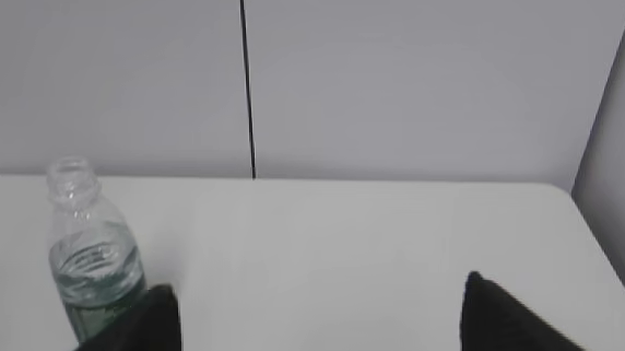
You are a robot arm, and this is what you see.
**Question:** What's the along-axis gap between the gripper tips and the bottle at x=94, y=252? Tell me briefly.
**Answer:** About 22.8 centimetres, forward only.

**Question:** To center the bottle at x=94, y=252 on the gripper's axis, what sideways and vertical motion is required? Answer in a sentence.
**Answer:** Move 15.2 centimetres left and 11.3 centimetres down.

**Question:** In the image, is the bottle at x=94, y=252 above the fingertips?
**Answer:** Yes.

